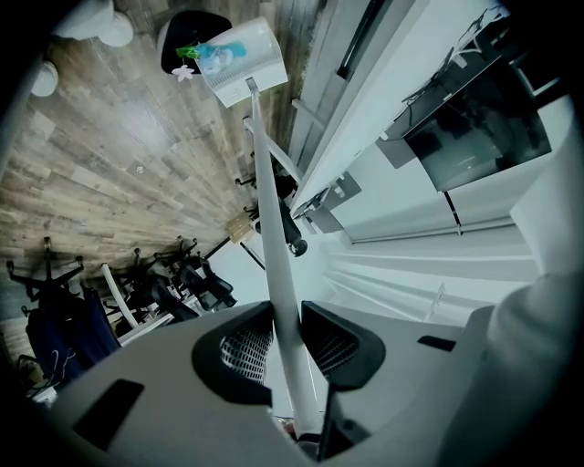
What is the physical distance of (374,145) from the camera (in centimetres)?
95.6

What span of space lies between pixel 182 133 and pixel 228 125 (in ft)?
1.125

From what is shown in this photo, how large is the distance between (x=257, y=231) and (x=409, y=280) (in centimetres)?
245.3

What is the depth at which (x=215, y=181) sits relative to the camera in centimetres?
125.3

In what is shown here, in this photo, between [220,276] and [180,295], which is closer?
[180,295]

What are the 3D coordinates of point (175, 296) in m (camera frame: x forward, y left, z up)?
(1.181, 1.262, -0.703)

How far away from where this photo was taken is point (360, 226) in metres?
1.934

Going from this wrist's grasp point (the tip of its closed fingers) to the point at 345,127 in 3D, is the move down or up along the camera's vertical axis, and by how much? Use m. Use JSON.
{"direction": "up", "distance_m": 0.368}

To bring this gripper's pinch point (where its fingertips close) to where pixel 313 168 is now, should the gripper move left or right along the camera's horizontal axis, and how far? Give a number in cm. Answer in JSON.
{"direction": "right", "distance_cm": 10.1}

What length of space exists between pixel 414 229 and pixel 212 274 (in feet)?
8.267

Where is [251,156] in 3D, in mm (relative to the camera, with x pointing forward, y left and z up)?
(1297, 400, 808)

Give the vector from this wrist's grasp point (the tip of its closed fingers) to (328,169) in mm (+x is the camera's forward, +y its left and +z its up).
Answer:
(573, -198, 400)

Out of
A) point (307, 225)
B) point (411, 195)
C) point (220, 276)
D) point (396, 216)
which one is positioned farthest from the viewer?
point (220, 276)

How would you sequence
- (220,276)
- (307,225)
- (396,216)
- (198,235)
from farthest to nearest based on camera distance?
1. (220,276)
2. (307,225)
3. (198,235)
4. (396,216)

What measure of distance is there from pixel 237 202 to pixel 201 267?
109.2 centimetres

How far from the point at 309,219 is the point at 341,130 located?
82.77 inches

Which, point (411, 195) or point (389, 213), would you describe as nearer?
point (411, 195)

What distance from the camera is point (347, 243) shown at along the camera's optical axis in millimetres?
2387

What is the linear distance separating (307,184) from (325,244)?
8.349 ft

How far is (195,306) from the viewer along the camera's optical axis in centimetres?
177.1

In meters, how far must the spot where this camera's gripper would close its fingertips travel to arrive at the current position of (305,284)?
3.307

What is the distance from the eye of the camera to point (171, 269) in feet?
5.583

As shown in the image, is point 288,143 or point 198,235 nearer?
point 288,143

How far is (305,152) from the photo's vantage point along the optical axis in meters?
1.762

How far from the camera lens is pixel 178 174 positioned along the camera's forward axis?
2.753 feet

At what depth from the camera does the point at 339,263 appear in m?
2.776

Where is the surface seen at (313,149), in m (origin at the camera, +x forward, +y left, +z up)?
(1.589, -0.305, 1.088)
